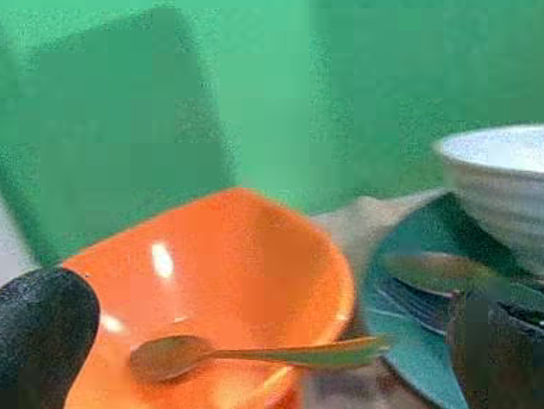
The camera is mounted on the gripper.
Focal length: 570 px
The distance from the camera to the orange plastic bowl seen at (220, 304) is 30.4 centimetres.
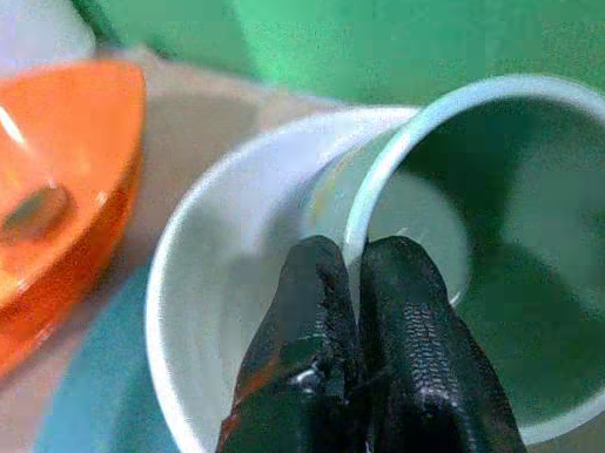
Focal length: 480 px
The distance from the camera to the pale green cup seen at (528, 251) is 13.3 centimetres.
